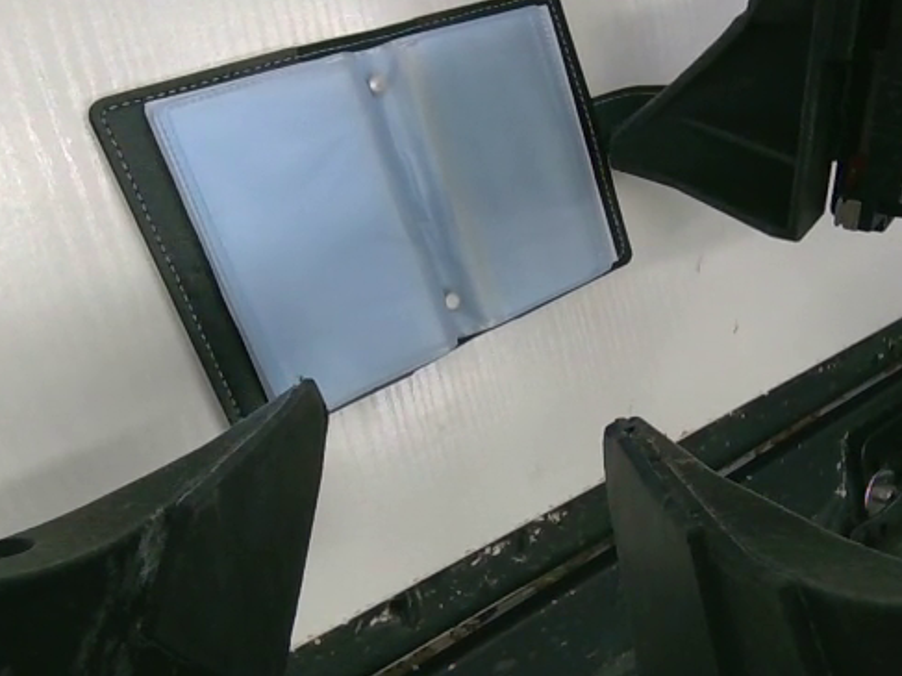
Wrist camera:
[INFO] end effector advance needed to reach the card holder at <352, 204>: 9.1 centimetres
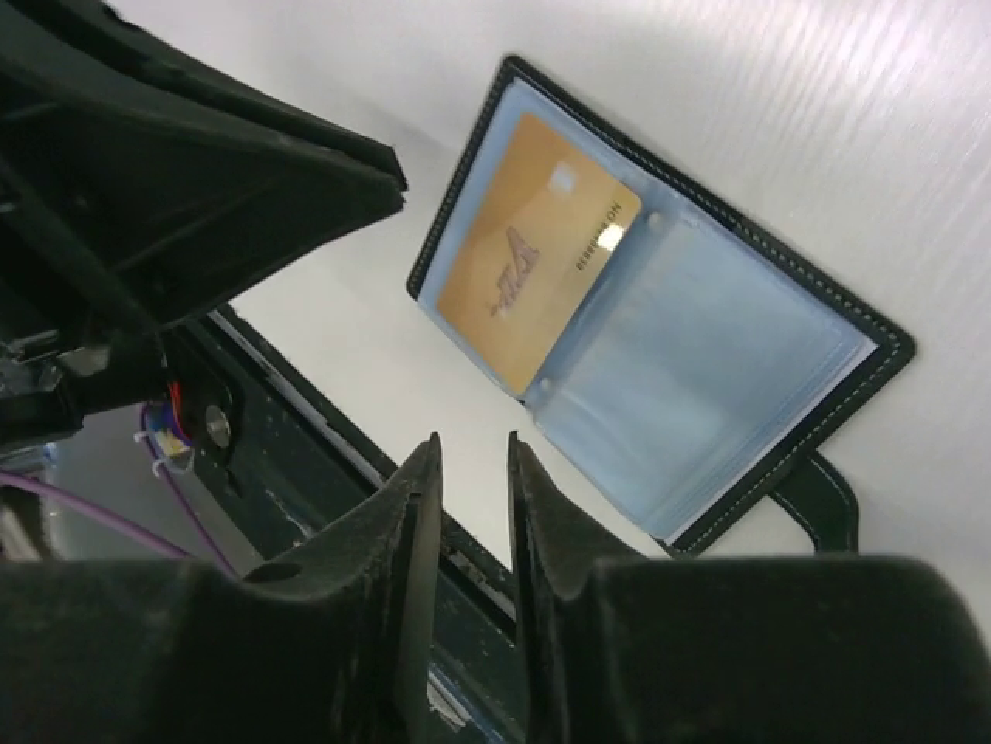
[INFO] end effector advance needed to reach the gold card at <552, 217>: 8.8 centimetres
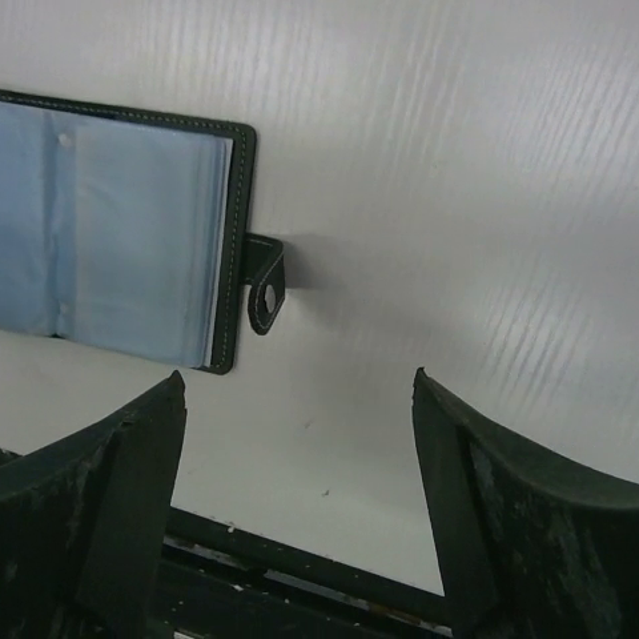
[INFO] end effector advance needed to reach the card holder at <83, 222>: 8.9 centimetres
